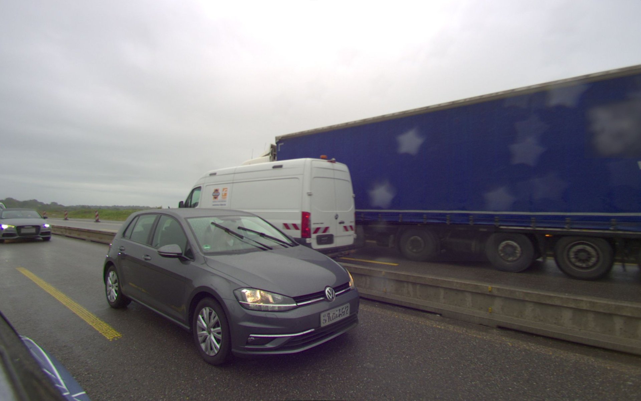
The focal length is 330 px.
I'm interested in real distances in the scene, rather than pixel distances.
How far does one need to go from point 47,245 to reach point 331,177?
531 inches

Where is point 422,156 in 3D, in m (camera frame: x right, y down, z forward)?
(2.79, -1.09, 8.71)

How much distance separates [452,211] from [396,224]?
8.58 ft

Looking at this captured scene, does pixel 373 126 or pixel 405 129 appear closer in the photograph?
pixel 405 129

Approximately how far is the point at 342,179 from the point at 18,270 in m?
7.93

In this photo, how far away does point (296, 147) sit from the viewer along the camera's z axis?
1219cm

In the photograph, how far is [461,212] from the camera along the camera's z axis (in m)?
8.12

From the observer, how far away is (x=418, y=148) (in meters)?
8.84

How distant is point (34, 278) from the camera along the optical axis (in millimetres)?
6934

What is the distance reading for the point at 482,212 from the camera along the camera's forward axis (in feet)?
25.5

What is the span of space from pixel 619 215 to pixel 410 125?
186 inches

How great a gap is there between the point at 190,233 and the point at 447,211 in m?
6.36

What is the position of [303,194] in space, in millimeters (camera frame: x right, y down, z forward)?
(-267, -97, 7388)

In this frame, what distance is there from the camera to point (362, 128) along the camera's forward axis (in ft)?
32.8

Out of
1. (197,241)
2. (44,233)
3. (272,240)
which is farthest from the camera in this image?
(44,233)

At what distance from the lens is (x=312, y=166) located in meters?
7.35

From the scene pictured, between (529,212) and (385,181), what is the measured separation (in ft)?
11.2

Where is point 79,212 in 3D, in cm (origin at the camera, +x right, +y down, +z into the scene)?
(-4675, 257, 6612)

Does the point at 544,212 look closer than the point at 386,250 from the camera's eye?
No

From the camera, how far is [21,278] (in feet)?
22.4

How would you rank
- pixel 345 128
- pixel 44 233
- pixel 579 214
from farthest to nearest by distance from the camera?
1. pixel 44 233
2. pixel 345 128
3. pixel 579 214

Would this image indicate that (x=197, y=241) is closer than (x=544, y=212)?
Yes

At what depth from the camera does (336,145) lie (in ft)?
34.9
